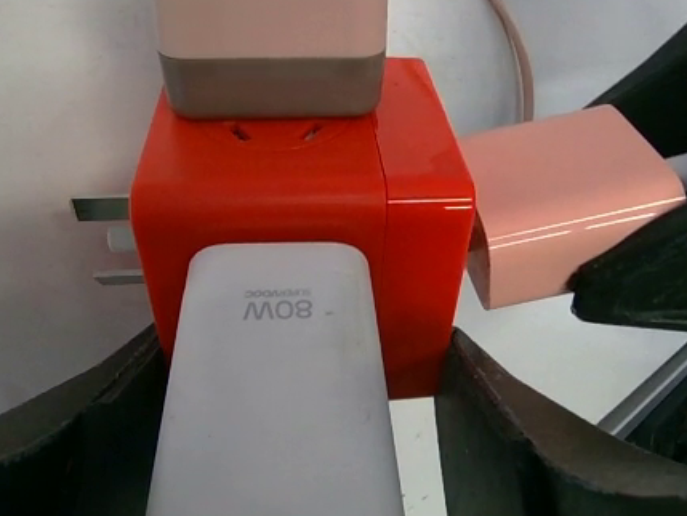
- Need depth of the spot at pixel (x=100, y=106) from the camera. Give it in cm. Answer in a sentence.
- I'd say 15.9 centimetres.
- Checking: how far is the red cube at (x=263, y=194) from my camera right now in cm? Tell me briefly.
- 10.5 centimetres.
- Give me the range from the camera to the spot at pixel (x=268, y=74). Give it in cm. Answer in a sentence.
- It's roughly 11.2 centimetres from the lens.
